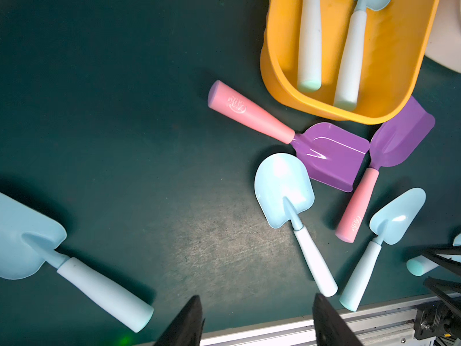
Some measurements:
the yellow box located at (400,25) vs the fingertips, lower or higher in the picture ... higher
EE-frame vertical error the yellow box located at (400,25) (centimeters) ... up 13.6
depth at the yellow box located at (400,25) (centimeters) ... 21.7
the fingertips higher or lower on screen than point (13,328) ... higher
